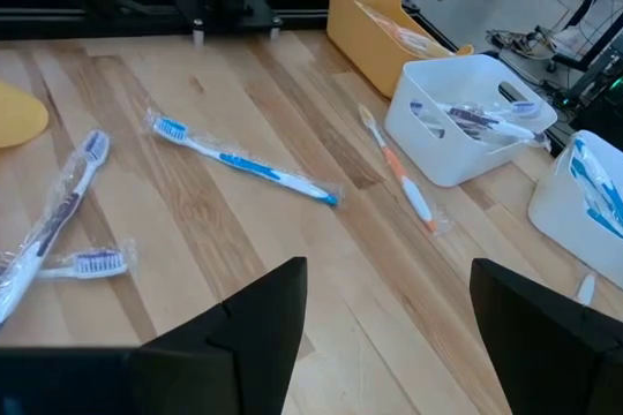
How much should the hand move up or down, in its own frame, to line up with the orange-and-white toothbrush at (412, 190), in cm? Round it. In the gripper frame, the vertical correction needed to align with the orange-and-white toothbrush at (412, 190) is 7 centimetres down.
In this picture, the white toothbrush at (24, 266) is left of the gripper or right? With respect to the fingers, the white toothbrush at (24, 266) is located on the left.
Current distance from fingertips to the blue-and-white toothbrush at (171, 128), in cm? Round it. The gap between the jaw tips and the blue-and-white toothbrush at (171, 128) is about 31 centimetres.
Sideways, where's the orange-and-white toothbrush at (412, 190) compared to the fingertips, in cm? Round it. The left/right displacement of the orange-and-white toothbrush at (412, 190) relative to the tool tip is 5 centimetres to the right.
